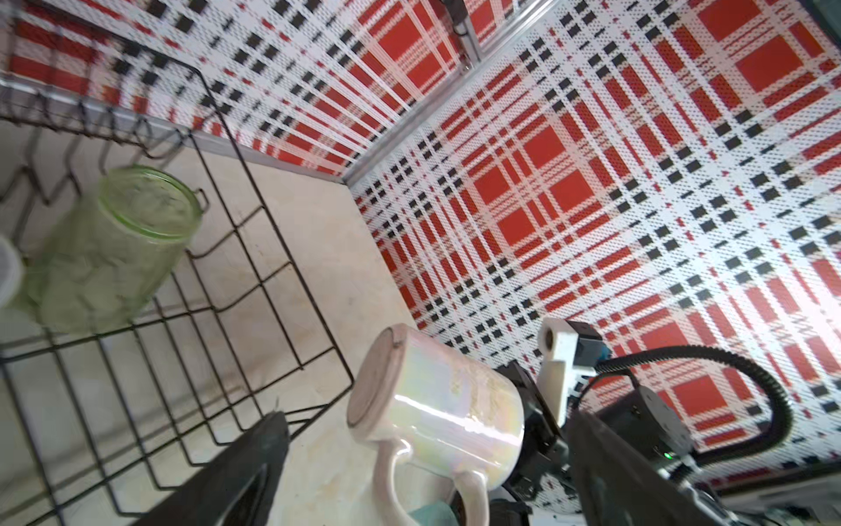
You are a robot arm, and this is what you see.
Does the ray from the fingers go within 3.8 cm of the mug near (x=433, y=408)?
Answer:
No.
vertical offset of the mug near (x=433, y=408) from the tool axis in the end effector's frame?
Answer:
Down 7.9 cm.
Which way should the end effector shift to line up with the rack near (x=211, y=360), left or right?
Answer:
Left.
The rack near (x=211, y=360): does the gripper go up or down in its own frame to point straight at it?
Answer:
Down.
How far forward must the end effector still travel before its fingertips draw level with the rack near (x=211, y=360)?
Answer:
20.4 cm.
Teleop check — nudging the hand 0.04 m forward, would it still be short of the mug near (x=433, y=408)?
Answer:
Yes.
